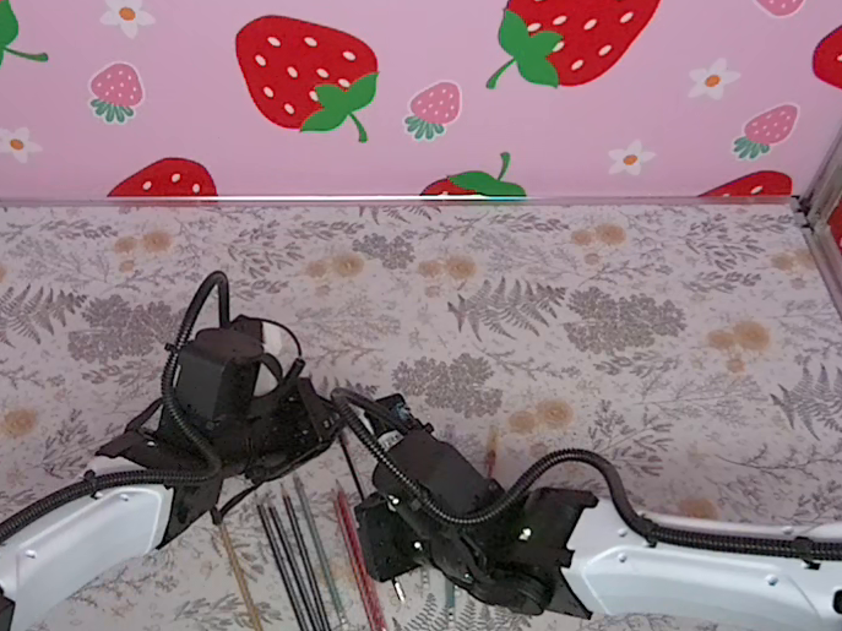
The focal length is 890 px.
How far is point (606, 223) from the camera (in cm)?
122.3
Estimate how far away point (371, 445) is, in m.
0.634
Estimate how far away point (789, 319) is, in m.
1.119
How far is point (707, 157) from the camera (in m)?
1.220
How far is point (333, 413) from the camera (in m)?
0.878
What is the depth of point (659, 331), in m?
1.108
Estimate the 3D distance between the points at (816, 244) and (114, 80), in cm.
97.3
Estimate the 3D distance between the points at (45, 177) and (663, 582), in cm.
98.2
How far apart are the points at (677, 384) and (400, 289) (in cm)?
35.3
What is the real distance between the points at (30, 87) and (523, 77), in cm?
62.0
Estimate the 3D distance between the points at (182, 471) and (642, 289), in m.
0.721
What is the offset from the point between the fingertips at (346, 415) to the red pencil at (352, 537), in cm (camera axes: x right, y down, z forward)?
0.6, 13.3, 4.7
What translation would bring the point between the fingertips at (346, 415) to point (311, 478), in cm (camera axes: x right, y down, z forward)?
-3.8, 8.2, 9.7
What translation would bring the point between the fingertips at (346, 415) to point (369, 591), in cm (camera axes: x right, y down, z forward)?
2.3, 17.7, 1.2
